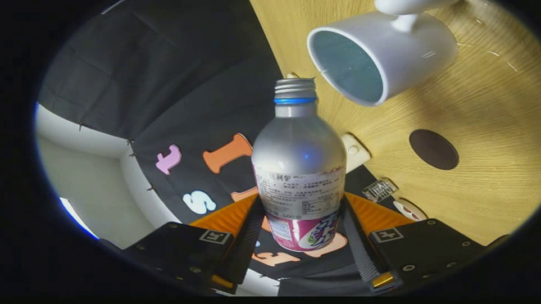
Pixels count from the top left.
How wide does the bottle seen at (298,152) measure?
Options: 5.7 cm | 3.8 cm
5.7 cm
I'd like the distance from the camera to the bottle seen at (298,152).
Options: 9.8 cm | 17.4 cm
9.8 cm
